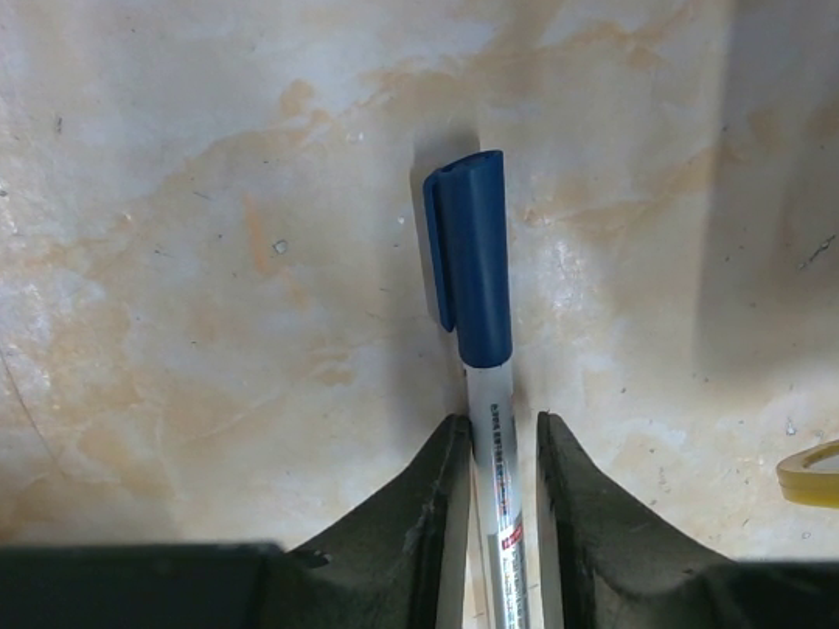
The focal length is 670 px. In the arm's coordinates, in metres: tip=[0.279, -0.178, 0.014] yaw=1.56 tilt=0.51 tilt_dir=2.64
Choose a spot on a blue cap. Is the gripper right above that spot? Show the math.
Blue cap: at (465, 187)
Where the gripper would land: (501, 430)
Gap right in the image ~ -0.009 m
Gap up in the image ~ 0.055 m
Image right, in the arm's axes = (cos(yaw), sin(yaw)) = (cos(1.56), sin(1.56)) = (0.011, 1.000)
Image up, in the arm's axes = (-sin(yaw), cos(yaw)) = (-1.000, 0.011)
Move = gap right * image right + gap up * image up = -0.009 * (0.011, 1.000) + 0.055 * (-1.000, 0.011) = (-0.055, -0.008) m
New position = tip + move = (0.279, -0.178) + (-0.055, -0.008) = (0.224, -0.186) m
Distance to move = sqrt((-0.055)**2 + (-0.008)**2) = 0.056 m
Lined up (within 0.02 m)? 0.056 >= 0.02, so no
